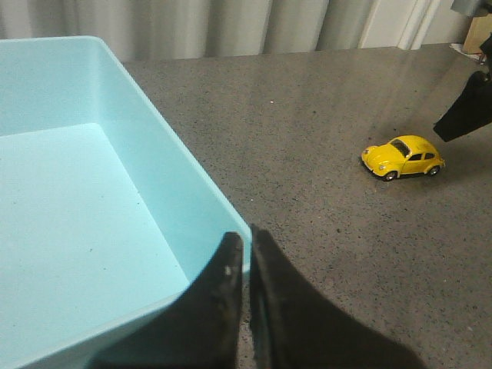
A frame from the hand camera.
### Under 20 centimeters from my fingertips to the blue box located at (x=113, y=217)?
No.

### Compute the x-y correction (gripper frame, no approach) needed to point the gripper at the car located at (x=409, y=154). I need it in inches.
7.9 inches right; 2.8 inches down.

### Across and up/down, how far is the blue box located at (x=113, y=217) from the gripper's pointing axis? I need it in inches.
4.4 inches left; 3.3 inches down.

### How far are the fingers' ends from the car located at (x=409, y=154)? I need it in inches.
15.7 inches.

